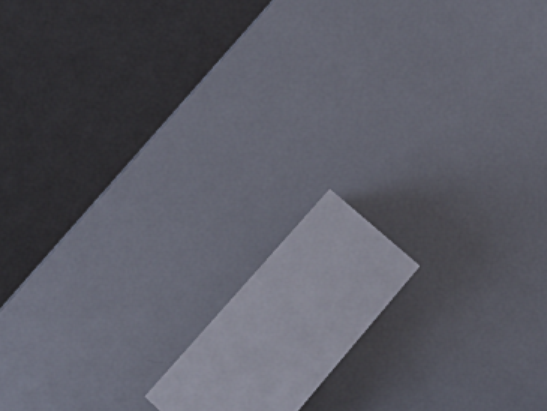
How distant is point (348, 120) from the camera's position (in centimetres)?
24.8

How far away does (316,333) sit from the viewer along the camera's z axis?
0.694 ft

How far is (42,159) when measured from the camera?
903 mm

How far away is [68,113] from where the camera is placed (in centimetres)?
87.6

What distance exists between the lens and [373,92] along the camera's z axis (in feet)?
0.82

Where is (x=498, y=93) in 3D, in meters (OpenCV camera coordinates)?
(0.086, -0.043, 0.245)

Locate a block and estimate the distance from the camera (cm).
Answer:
(282, 335), 21.2 cm

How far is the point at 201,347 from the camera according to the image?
0.701 feet

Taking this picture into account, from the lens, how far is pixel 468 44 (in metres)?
0.25

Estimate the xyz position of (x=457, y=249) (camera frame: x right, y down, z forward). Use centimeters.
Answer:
(6.7, 1.6, 23.6)

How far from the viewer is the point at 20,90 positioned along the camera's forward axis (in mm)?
762
